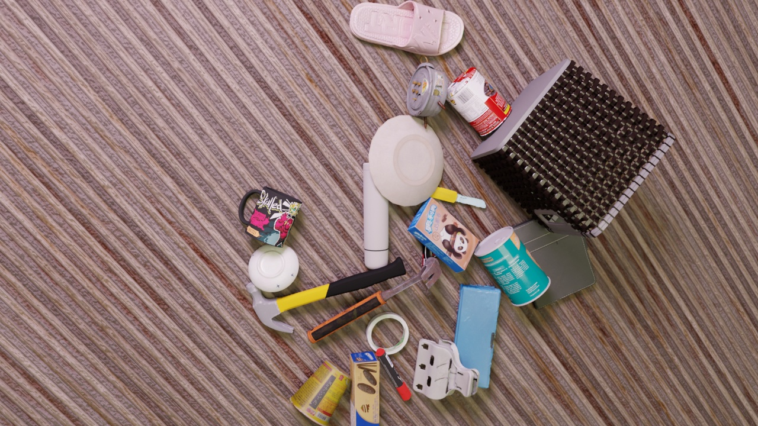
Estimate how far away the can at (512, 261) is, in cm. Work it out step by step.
Edges: (489, 234), (536, 299)
Actual size across the view ≈ 17.6 cm
Size in pixels = √((536 - 489)² + (299 - 234)²) = 80 px
Focal length ≈ 540 px
Depth = focal length · actual size / size in pixels = 540 · 17.6 / 80 = 118.8 cm
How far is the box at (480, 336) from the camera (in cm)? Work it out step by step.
Edges: (491, 285), (479, 388)
Actual size across the view ≈ 23.5 cm
Size in pixels = √((491 - 479)² + (388 - 285)²) = 104 px
Depth = focal length · actual size / size in pixels = 540 · 23.5 / 104 = 122.0 cm
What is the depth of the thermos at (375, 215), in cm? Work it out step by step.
Edges: (369, 164), (369, 269)
Actual size across the view ≈ 22.1 cm
Size in pixels = 269 - 164 = 105 px
Depth = focal length · actual size / size in pixels = 540 · 22.1 / 105 = 113.7 cm
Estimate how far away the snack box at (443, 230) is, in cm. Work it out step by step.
Edges: (417, 211), (471, 257)
Actual size across the view ≈ 15.2 cm
Size in pixels = √((471 - 417)² + (257 - 211)²) = 71 px
Depth = focal length · actual size / size in pixels = 540 · 15.2 / 71 = 115.6 cm
